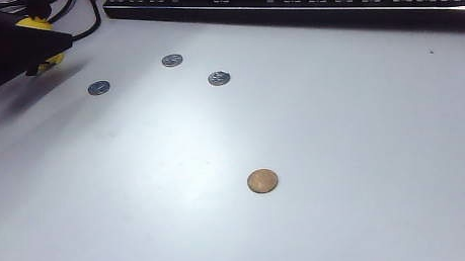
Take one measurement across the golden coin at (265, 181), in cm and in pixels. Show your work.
Actual size ≈ 2.0 cm
Edge pixels: (247, 181), (278, 181)
Apparent size = 278 - 247 = 31 px
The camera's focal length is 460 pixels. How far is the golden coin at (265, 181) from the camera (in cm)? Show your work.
Depth = focal length · actual size / apparent size = 460 · 2.0 / 31 = 29.7 cm
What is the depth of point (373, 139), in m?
0.318
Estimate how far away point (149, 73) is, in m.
0.407
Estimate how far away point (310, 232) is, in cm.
27.0
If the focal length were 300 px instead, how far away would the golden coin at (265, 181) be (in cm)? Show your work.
Depth = focal length · actual size / apparent size = 300 · 2.0 / 31 = 19.4 cm
